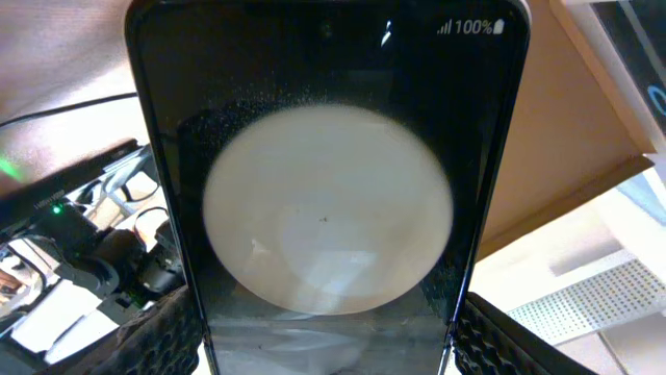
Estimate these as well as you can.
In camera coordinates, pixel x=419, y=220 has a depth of 78 millimetres.
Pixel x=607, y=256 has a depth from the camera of 2219 millimetres.
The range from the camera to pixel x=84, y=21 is 243 millimetres.
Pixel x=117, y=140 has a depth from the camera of 518 millimetres.
